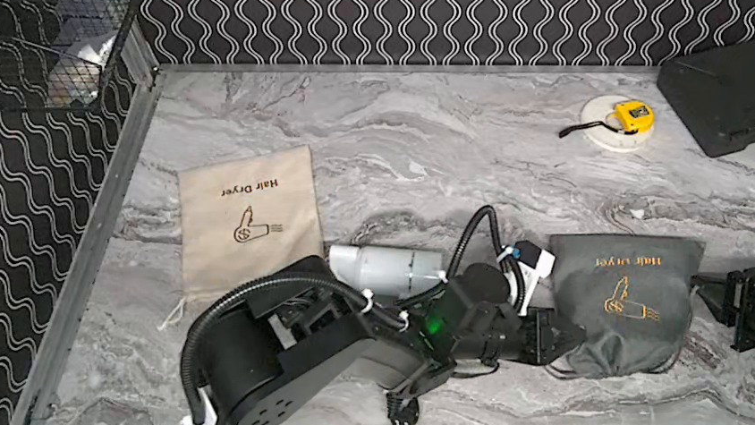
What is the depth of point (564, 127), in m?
1.136
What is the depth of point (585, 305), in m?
0.890
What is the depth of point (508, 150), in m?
1.119
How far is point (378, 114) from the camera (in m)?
1.167
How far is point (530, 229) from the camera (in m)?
1.012
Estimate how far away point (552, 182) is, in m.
1.073
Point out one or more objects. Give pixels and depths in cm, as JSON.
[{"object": "dark grey hair dryer bag", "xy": [624, 298], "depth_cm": 88.1}, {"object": "yellow tape measure", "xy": [636, 116], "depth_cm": 112.5}, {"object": "white round coaster", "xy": [600, 108], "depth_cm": 116.8}, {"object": "black hard case", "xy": [730, 103], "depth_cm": 111.8}]
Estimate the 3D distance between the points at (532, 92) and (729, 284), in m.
0.494
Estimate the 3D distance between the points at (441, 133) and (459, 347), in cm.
47.2
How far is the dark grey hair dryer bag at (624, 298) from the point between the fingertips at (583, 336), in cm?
7.9
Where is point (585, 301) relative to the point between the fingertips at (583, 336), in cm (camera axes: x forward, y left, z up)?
4.5, -1.3, 3.4
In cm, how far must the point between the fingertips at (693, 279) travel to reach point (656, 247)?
6.4
